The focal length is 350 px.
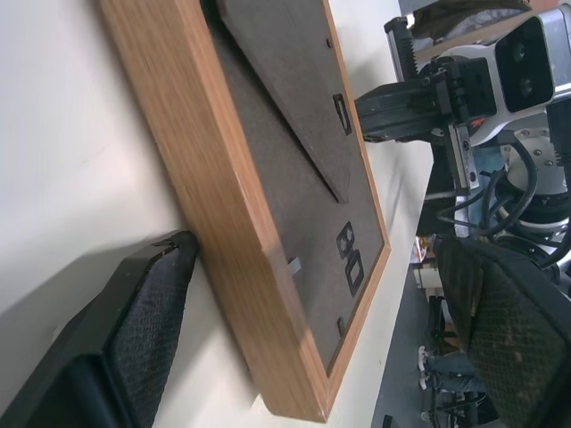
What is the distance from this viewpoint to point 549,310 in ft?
0.197

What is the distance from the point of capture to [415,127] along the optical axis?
222 mm

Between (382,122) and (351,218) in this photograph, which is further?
(382,122)

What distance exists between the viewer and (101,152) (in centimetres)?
8.7

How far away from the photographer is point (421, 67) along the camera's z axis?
259 mm

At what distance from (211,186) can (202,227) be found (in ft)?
0.042

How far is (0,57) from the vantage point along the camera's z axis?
0.069 meters

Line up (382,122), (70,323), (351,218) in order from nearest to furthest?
(70,323) → (351,218) → (382,122)

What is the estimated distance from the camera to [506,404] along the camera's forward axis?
70 millimetres

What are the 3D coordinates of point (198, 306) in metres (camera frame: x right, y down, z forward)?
(-0.027, 0.028, 0.108)

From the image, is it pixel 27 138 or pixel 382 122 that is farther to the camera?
pixel 382 122

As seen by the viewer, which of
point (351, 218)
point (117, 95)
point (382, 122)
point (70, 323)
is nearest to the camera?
point (70, 323)

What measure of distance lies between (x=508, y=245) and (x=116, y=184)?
1.215 feet

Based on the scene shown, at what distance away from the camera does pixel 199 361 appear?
0.348ft

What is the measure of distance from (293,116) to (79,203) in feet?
0.214

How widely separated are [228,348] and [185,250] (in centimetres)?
4.7

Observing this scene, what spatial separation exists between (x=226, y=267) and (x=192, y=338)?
26 millimetres

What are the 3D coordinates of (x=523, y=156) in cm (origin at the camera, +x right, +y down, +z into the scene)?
(18.3, -4.6, 26.8)

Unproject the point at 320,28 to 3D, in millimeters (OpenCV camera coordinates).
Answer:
(16, -86, 161)

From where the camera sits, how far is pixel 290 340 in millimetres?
97

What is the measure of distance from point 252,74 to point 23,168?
0.200ft

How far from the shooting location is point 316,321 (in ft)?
0.361
